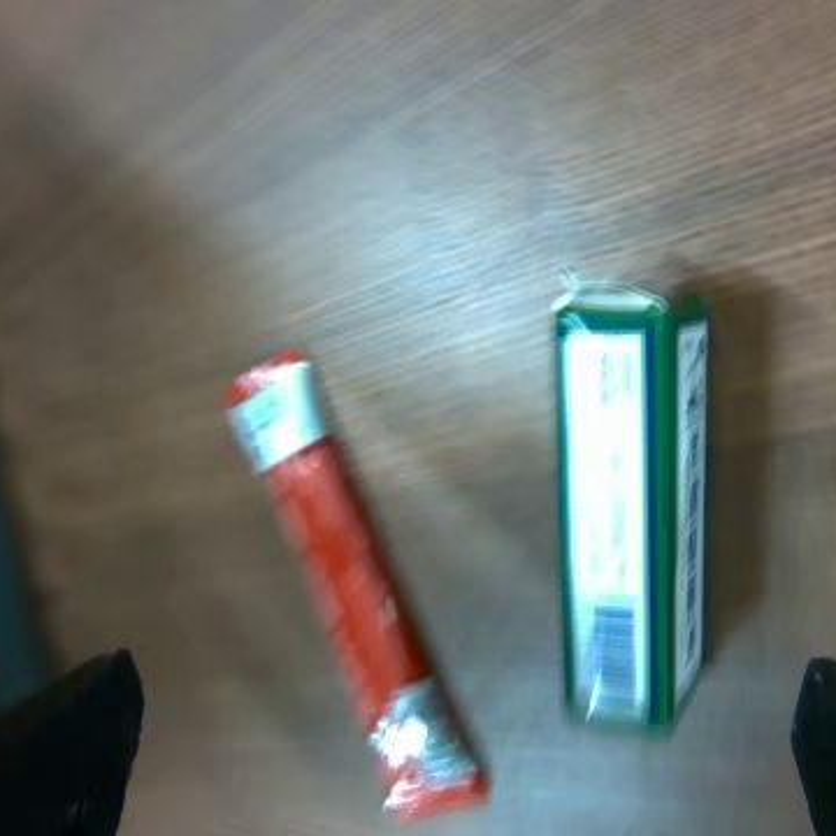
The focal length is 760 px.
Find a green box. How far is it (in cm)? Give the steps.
Pixel: (630, 335)
Endpoints: (631, 289), (631, 723)
Span in the image = 723 − 289 = 434 px
Real span ≈ 9.1 cm
Depth = focal length × real span / span in the image = 760 × 9.1 / 434 = 15.9 cm
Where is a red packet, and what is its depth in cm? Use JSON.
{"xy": [435, 781], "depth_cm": 23.4}
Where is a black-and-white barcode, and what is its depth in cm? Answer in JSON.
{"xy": [609, 642], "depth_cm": 15.9}
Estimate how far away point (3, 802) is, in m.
0.068
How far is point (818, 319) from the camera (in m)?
0.163
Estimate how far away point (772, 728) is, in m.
0.183
